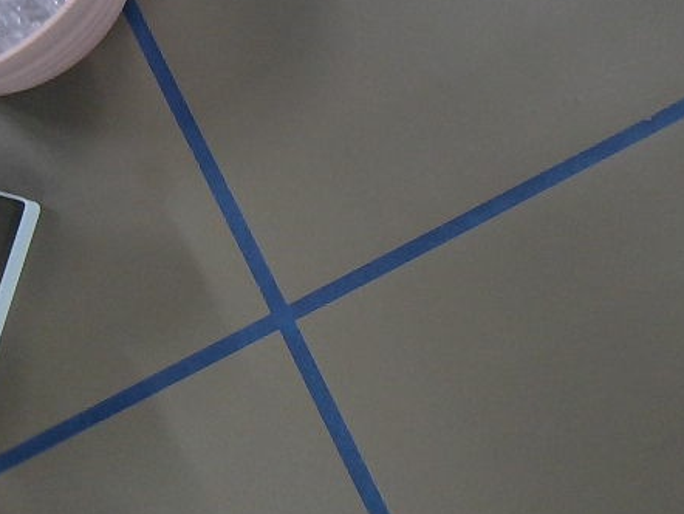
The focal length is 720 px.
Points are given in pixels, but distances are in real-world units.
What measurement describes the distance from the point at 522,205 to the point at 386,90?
10.0 cm

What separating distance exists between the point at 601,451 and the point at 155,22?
0.34 metres

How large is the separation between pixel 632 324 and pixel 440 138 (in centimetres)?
14.4

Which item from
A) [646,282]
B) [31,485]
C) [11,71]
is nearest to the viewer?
[11,71]

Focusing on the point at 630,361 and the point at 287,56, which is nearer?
the point at 630,361

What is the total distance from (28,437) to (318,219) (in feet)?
0.65

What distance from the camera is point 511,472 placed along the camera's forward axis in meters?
0.38

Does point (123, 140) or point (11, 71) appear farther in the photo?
point (123, 140)

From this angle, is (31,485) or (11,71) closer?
(11,71)

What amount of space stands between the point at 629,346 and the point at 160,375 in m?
0.25

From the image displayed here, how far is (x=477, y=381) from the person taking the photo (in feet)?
1.26

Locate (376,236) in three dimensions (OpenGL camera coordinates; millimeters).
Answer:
(19, 12, -397)

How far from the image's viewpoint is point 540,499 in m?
0.38

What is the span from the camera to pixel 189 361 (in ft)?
1.32

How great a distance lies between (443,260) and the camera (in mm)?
392

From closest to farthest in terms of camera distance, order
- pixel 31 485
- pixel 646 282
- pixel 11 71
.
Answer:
pixel 11 71 → pixel 646 282 → pixel 31 485

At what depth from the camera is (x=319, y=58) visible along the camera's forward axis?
0.41 meters

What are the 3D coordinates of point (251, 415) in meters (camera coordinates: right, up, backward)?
(-0.048, -0.085, -0.396)

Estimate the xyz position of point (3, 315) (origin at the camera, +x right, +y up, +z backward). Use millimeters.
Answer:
(-188, -32, -413)

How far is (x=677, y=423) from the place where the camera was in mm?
370

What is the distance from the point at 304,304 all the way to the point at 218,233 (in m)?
0.06

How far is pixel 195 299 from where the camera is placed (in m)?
0.41

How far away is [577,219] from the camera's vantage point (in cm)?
38.6
